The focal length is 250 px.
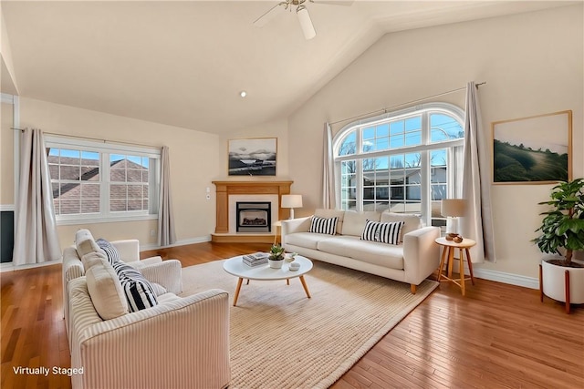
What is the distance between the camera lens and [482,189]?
10.4 feet

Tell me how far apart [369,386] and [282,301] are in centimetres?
125

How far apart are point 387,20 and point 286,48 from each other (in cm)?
155

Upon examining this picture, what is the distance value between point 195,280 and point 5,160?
3359 mm

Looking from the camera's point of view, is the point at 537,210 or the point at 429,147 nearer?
the point at 537,210

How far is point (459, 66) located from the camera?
11.3ft

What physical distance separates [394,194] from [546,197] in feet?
6.01

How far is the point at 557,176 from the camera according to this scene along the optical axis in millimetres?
2789

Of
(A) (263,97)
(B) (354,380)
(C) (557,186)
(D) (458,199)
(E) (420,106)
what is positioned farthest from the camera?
(A) (263,97)

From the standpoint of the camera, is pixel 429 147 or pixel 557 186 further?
pixel 429 147

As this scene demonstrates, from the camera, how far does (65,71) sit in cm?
340

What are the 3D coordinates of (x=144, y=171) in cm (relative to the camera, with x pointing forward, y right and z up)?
(513, -302, 47)

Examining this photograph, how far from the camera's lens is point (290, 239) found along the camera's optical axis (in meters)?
4.19

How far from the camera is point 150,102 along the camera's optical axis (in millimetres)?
4398

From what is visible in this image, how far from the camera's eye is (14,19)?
263 cm

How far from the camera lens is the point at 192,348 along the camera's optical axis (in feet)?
4.26

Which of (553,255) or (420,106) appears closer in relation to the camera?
(553,255)

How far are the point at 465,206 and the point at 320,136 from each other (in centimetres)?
291

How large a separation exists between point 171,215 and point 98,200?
1.24 m

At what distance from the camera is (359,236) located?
3.95 metres

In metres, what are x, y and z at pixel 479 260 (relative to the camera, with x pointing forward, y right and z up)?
(3.15, 2.36, -0.83)

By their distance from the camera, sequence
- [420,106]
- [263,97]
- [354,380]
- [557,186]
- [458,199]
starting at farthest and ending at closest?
[263,97] > [420,106] > [458,199] > [557,186] > [354,380]

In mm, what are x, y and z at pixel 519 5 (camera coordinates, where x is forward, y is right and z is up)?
(2893, 2633, 2195)
